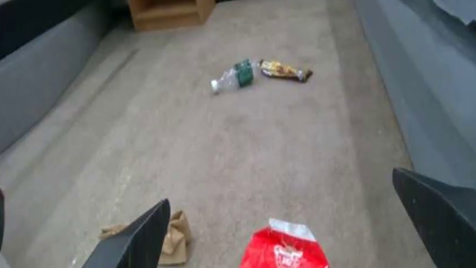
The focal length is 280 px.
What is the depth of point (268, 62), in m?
1.055
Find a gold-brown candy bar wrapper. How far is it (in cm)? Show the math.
Pixel: (271, 68)
Opposite edges: (260, 66), (309, 76)
Apparent span = √((309 − 260)² + (76 − 66)²) = 50 px
Actual span ≈ 18.2 cm
Depth = focal length × actual span / apparent span = 280 × 18.2 / 50 = 101.9 cm
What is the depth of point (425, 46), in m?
0.494
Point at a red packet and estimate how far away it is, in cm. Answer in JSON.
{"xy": [284, 261], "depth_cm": 48.8}
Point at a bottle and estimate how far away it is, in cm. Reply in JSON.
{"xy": [240, 76], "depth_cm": 96.9}
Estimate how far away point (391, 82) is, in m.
0.766
